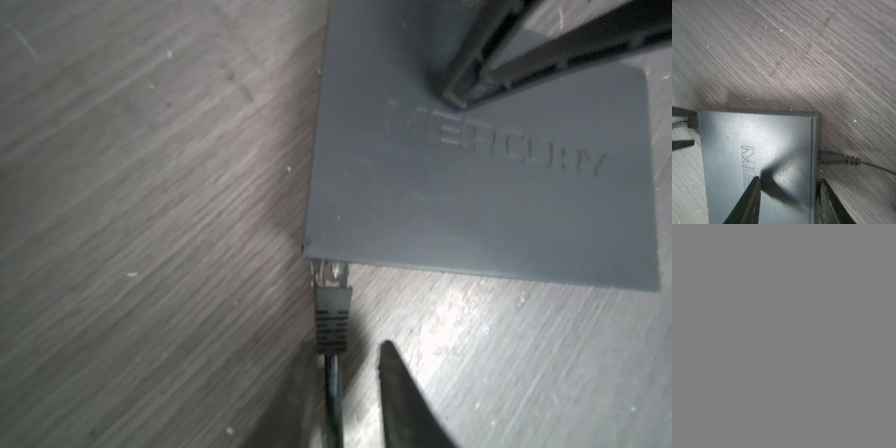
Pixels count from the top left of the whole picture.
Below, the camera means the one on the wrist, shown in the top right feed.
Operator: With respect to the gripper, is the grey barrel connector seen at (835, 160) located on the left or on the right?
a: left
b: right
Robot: b
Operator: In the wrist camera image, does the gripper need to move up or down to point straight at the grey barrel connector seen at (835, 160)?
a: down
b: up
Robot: b
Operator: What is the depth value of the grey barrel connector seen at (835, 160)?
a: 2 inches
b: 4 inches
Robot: b
